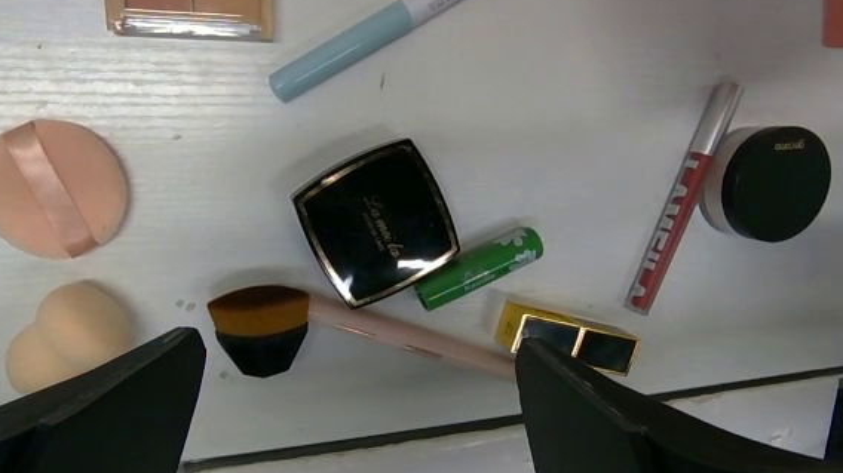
(1) Which would be the incorrect pick if the instruction was 'take the one on the left in this view', the square black compact or the green tube?
Solution: the green tube
(2) Suppose a bug flipped the camera feed horizontally. Would the green tube then show up to the right or left of the square black compact?
Solution: left
